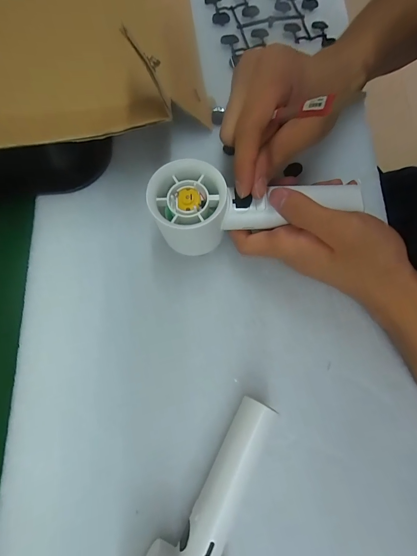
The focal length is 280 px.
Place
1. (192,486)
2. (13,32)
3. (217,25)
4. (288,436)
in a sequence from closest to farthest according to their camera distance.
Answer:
(192,486)
(288,436)
(217,25)
(13,32)

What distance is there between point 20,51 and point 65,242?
366 mm

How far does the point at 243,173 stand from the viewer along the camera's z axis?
0.618ft

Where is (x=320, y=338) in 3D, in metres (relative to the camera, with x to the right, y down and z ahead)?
(0.094, 0.051, 0.230)

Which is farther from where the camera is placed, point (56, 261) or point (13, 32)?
point (13, 32)

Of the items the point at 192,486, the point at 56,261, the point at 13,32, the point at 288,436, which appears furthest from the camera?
the point at 13,32

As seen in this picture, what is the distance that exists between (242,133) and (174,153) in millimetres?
111

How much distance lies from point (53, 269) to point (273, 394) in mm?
210

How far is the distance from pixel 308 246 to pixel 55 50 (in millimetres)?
494

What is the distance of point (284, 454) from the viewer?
219 mm

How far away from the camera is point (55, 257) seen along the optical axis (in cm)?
24.5

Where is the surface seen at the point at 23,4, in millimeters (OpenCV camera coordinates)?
(-235, -351, 375)

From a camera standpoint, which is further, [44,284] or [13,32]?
[13,32]

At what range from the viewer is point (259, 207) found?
0.21 m

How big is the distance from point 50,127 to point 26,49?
310mm

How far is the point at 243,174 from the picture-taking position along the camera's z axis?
0.19 metres

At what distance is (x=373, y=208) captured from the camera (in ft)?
0.88

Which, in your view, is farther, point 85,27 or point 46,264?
point 85,27

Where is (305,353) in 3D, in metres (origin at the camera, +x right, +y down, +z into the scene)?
(0.082, 0.063, 0.229)

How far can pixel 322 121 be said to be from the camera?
0.20 m

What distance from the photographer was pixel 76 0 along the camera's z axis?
0.39 metres

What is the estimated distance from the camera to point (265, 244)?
208mm

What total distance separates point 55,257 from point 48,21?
37.5 centimetres
